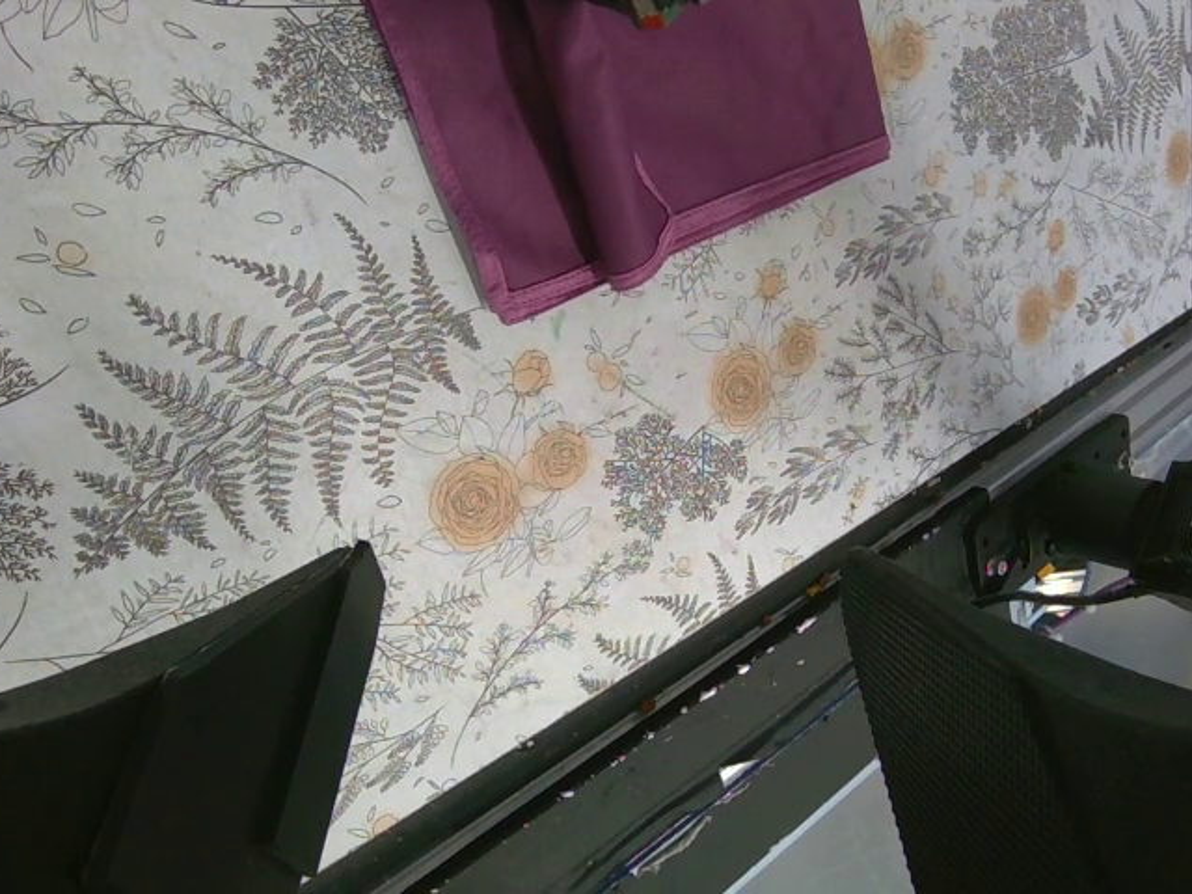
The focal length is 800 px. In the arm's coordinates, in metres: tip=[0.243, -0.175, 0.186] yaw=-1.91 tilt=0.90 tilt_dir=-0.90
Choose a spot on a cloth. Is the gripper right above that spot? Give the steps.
Cloth: pixel (615, 138)
Going straight down, the gripper lands at: (343, 447)
Gap right in the picture ≈ 0.095 m
Gap up in the picture ≈ 0.113 m
Picture right, in the arm's axes = (cos(yaw), sin(yaw)) = (cos(-1.91), sin(-1.91)) = (-0.333, -0.943)
Picture up, in the arm's axes = (-sin(yaw), cos(yaw)) = (0.943, -0.333)
Move = gap right × picture right + gap up × picture up = 0.095 × (-0.333, -0.943) + 0.113 × (0.943, -0.333) = (0.075, -0.127) m
Target = tip + move = (0.243, -0.175) + (0.075, -0.127) = (0.318, -0.302) m
Length of the move = √(0.075² + (-0.127)²) = 0.147 m
Lined up (within 0.02 m)? 0.147 ≥ 0.02, so no
